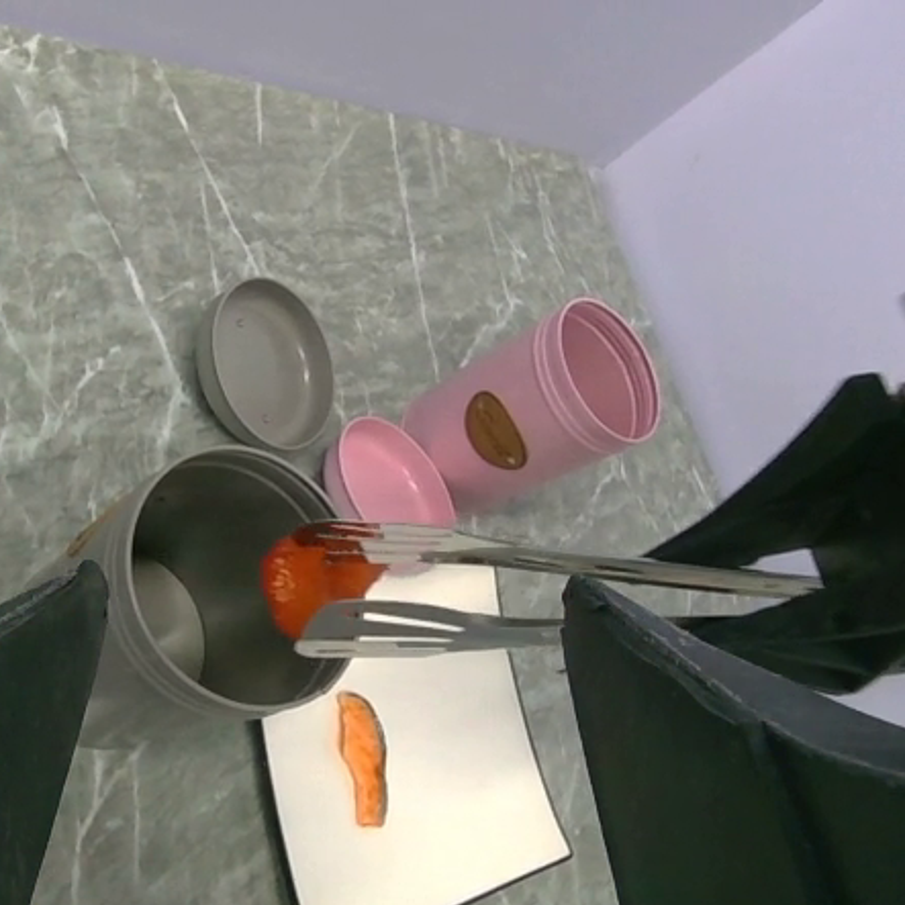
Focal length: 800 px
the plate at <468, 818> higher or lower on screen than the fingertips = lower
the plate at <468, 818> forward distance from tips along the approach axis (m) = 0.086
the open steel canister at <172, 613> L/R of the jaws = left
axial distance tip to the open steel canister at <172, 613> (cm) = 15.0
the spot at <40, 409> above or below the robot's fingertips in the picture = above
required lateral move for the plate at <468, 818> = right
